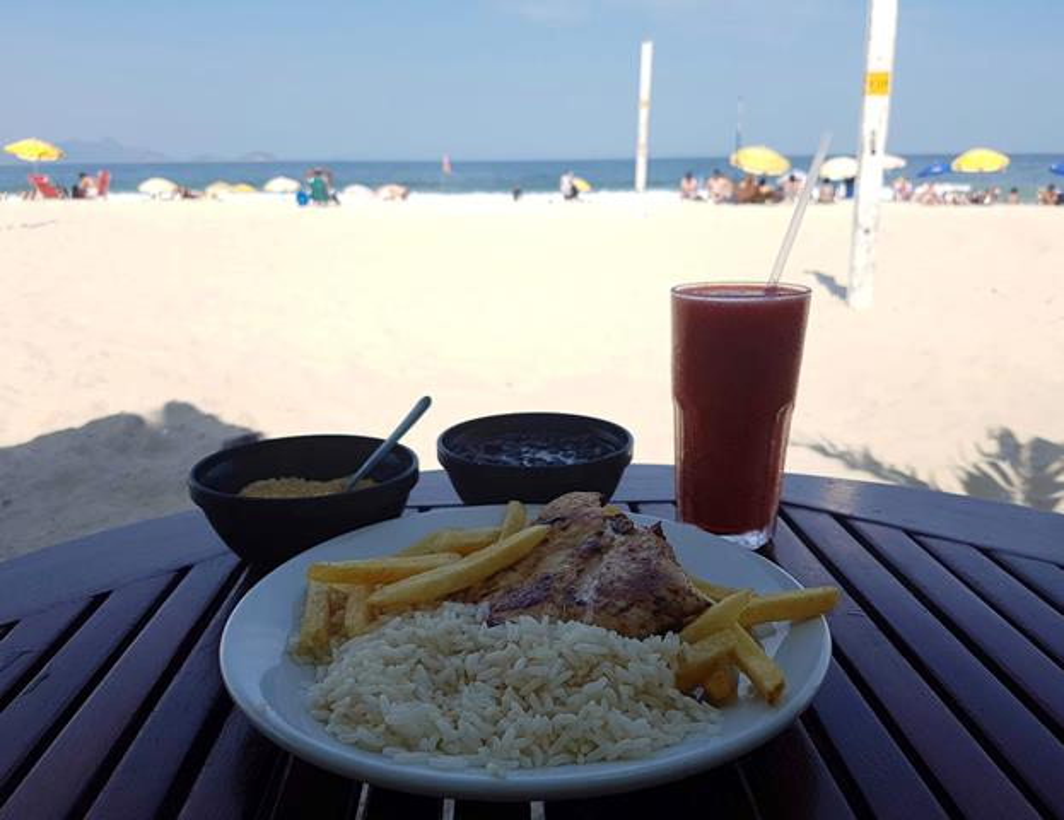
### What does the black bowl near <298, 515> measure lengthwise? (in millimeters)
Approx. 113 millimeters

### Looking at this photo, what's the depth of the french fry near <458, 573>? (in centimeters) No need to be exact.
Approx. 60 centimeters

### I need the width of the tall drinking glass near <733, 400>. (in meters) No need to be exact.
Approx. 0.07 meters

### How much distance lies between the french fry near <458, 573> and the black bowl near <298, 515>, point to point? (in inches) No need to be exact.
Approx. 4 inches

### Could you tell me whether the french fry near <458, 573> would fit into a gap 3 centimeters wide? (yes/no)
Yes

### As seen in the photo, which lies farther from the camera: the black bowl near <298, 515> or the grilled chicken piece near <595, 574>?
The black bowl

